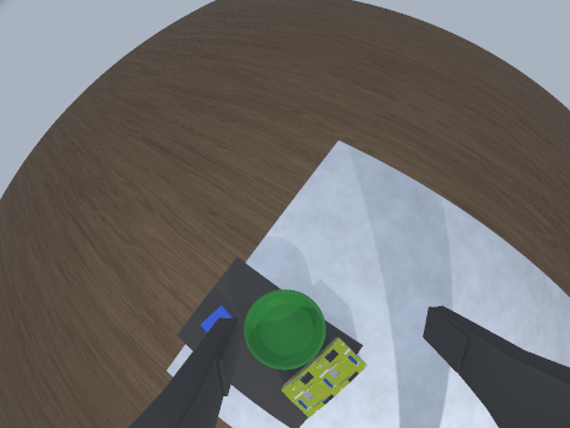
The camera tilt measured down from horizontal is 63 degrees.
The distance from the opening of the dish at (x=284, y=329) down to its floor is 1.8 inches.
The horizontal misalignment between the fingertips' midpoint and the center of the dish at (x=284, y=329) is 2.2 inches.
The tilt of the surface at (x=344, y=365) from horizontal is 0 degrees.
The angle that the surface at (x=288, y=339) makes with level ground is 0 degrees.
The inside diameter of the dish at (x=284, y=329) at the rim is 5.3 inches.
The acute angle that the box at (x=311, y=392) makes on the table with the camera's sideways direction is 43 degrees.
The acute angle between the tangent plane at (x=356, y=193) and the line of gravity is 90 degrees.
